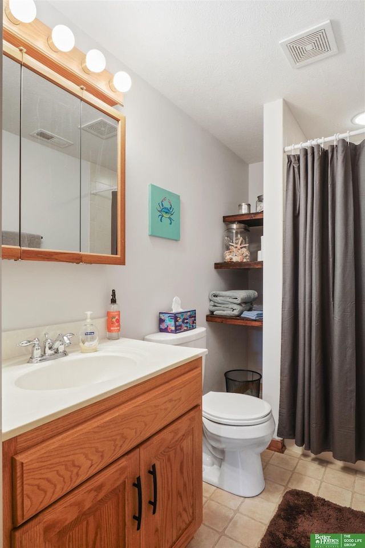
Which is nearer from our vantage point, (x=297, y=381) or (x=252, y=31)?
(x=252, y=31)

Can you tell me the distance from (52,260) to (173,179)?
1.14 m

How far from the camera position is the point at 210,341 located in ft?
8.51

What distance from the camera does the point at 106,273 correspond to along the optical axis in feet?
5.50

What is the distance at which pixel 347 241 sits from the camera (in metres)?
1.88

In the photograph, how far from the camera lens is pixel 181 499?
1240 millimetres

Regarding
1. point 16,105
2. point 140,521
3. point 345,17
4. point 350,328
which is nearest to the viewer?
point 140,521

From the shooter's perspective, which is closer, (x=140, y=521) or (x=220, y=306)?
(x=140, y=521)

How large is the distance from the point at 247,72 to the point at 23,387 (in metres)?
1.94

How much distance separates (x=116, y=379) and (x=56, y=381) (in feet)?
1.13

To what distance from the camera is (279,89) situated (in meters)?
2.05

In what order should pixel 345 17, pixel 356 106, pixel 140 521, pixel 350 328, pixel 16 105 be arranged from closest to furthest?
pixel 140 521 → pixel 16 105 → pixel 345 17 → pixel 350 328 → pixel 356 106

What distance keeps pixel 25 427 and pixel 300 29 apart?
6.32 ft

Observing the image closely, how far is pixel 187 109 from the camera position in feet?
7.45

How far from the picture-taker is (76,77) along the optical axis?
143cm

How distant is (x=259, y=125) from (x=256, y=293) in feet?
4.28

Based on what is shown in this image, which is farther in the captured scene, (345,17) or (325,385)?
(325,385)

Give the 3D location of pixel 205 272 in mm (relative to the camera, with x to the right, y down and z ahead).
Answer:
(176, -11, 2570)

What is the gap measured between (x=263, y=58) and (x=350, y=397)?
1.92 m

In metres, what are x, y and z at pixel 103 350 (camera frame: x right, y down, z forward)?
(-0.34, 0.33, 1.41)

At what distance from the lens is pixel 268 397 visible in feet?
7.28

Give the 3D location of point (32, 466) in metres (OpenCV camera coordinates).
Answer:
(-0.34, 0.43, 0.74)

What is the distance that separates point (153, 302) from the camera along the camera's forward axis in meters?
2.01
